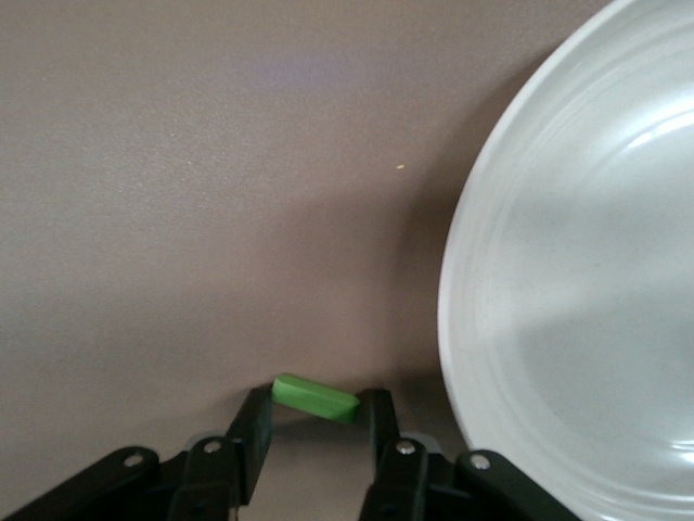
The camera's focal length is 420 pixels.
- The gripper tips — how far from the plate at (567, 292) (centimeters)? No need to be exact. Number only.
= 10
